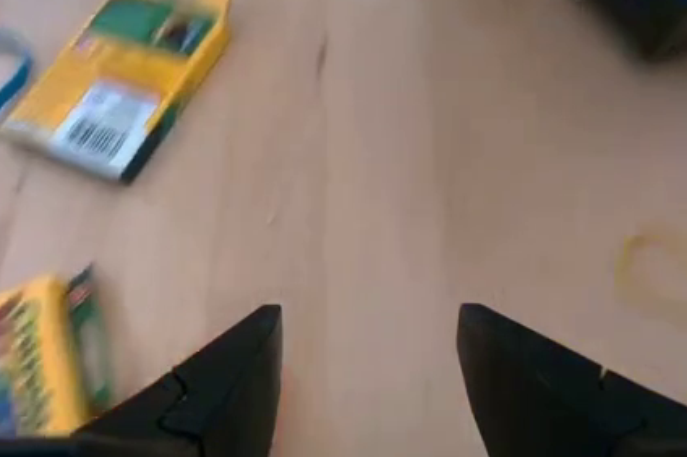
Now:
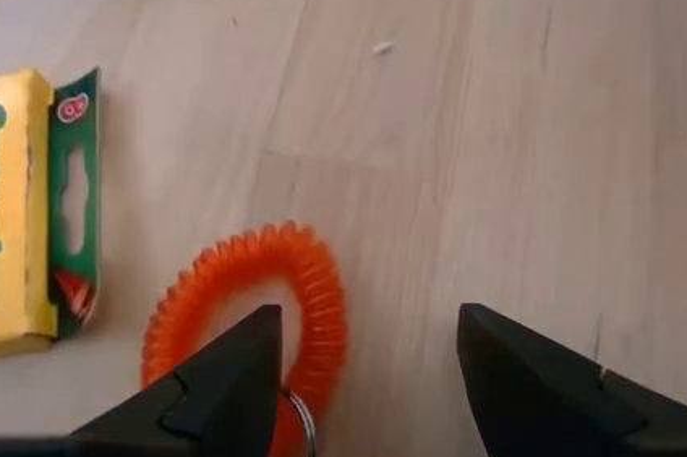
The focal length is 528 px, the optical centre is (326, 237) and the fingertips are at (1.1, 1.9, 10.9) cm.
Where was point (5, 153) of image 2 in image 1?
[43, 332]
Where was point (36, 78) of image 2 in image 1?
[53, 279]
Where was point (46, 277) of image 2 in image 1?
[86, 411]
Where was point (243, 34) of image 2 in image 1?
[181, 225]
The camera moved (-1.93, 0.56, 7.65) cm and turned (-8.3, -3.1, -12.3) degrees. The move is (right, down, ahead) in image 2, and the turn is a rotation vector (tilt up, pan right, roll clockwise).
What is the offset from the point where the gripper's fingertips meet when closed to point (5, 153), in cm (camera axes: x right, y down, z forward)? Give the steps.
Same point in image 1: (43, 332)
Lens distortion: small
Without the rotation = (43, 332) rotated by (8.3, 3.1, 12.3) degrees = (75, 197)
Shift in x = 75 − 5 = 70 px
Pixels from centre = 75 − 326 = -251 px
Depth = (focal length × move right − pixels from centre × move ahead) ÷ shift = (528 × (-1.93) − (-251) × 7.65) ÷ 70 = (-1019.04 − (-1920.15)) ÷ 70 = 901.11 ÷ 70 = 12.9 cm
Right of the camera = (x − centre x) × depth ÷ focal length = (5 − 326) × 12.9 ÷ 528 = -7.8 cm
Down from the camera = (y − centre y) × depth ÷ focal length = (153 − 237) × 12.9 ÷ 528 = -2.1 cm
Offset = (right, down, depth) − fingertips = (-7.8, -2.1, 12.9) − (1.1, 1.9, 10.9) = (-8.9, -4.0, 2.0) cm
Between the fingers? no
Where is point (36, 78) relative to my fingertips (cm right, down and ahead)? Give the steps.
Same point in image 1: (53, 279)
Lens distortion: small
Without the rotation = (53, 279) rotated by (8.3, 3.1, 12.3) degrees = (92, 148)
Shift in y = 148 − 78 = 70 px
Pixels from centre = 148 − 237 = -89 px
Depth = (focal length × move down − pixels from centre × move ahead) ÷ shift = (528 × 0.56 − (-89) × 7.65) ÷ 70 = (295.68 − (-680.85)) ÷ 70 = 976.53 ÷ 70 = 14.0 cm
Right of the camera = (x − centre x) × depth ÷ focal length = (36 − 326) × 14.0 ÷ 528 = -7.7 cm
Down from the camera = (y − centre y) × depth ÷ focal length = (78 − 237) × 14.0 ÷ 528 = -4.2 cm
Offset = (right, down, depth) − fingertips = (-7.7, -4.2, 14.0) − (1.1, 1.9, 10.9) = (-8.8, -6.1, 3.1) cm
Between the fingers? no
